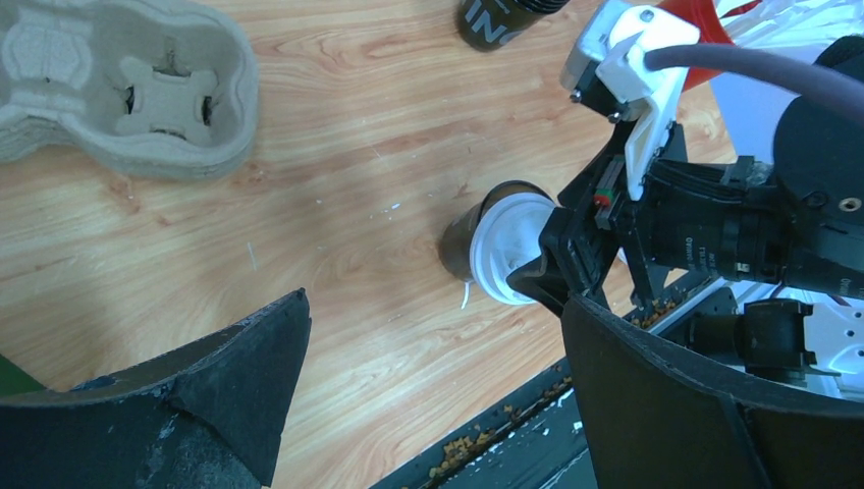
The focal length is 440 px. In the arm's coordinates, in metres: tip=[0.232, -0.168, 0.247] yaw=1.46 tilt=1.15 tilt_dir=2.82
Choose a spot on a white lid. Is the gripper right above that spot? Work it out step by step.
White lid: at (505, 241)
Spot straight below the gripper: (310, 324)
Offset right in the image ≈ 0.120 m
Offset up in the image ≈ 0.061 m
Image right, in the arm's axes = (cos(yaw), sin(yaw)) = (cos(1.46), sin(1.46)) = (0.111, 0.994)
Image up, in the arm's axes = (-sin(yaw), cos(yaw)) = (-0.994, 0.111)
Move = offset right × image right + offset up × image up = 0.120 × (0.111, 0.994) + 0.061 × (-0.994, 0.111) = (-0.047, 0.126) m
Goal = tip + move = (0.232, -0.168) + (-0.047, 0.126) = (0.185, -0.042) m
Distance to move = √((-0.047)² + 0.126²) = 0.134 m
Lined up (within 0.02 m)? 0.134 ≥ 0.02, so no
